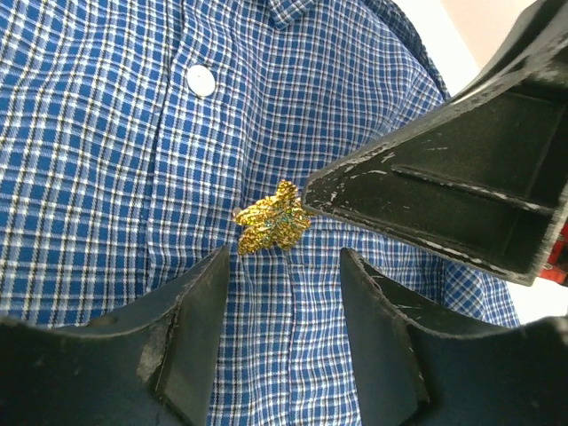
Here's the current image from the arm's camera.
nearer of the surface at (67, 318) and the surface at (235, 190) ... the surface at (67, 318)
straight-line distance the surface at (341, 58) to the surface at (552, 376) ... 18.7 cm
the surface at (115, 284) distance from viewpoint ... 12.2 cm
camera depth of the surface at (468, 196) ... 12.2 cm
proximity winner the surface at (341, 58) vs the surface at (358, 196) ... the surface at (358, 196)
the surface at (552, 376) z-depth ... 3.6 cm
the surface at (358, 196)–the surface at (468, 196) distance ... 3.8 cm
